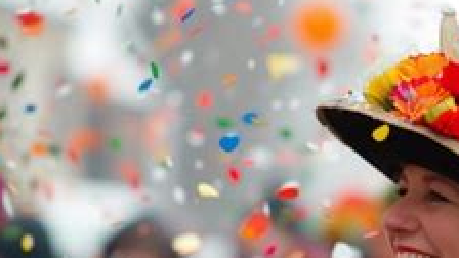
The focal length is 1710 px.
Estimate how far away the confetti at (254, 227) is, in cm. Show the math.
Edge pixels: (240, 226), (270, 226)
Physical span ≈ 9.3 cm
Span in the image = 270 - 240 = 30 px
Depth = focal length * physical span / span in the image = 1710 * 9.3 / 30 = 530.1 cm
